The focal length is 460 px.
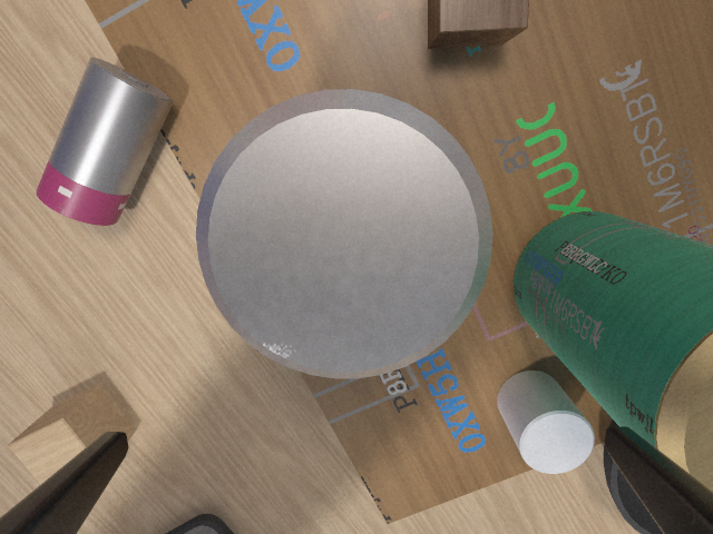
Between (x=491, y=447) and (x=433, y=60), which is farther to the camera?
(x=491, y=447)

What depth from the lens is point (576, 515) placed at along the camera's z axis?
0.876 ft

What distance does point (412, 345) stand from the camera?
104 mm

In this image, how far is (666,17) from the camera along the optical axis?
0.194 metres

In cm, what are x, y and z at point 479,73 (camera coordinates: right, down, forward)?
(5.4, -8.5, 20.1)

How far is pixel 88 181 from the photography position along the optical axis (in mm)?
185

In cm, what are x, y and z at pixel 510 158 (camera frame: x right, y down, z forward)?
(7.1, -5.0, 21.1)

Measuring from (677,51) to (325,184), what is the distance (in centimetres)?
19.3

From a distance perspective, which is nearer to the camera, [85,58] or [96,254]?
[85,58]

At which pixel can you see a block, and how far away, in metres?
(68,431), 0.217 metres

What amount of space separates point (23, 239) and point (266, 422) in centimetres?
15.4

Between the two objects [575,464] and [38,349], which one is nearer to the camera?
[575,464]

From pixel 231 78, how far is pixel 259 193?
133 mm

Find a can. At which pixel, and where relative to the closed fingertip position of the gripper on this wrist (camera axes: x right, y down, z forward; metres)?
(630, 325), offset (0.076, -0.022, 0.026)

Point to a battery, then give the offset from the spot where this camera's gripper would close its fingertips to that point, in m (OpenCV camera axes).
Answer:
(103,145), offset (-0.102, -0.087, 0.077)

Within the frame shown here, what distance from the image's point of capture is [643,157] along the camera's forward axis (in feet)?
0.688

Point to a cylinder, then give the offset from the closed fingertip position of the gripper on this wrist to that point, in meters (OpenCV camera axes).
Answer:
[545, 423], offset (0.083, 0.031, 0.101)

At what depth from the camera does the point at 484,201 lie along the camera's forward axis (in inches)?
3.84

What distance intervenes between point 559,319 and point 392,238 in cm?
10.2

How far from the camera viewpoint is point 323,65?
0.201 meters

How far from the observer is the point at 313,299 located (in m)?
0.101
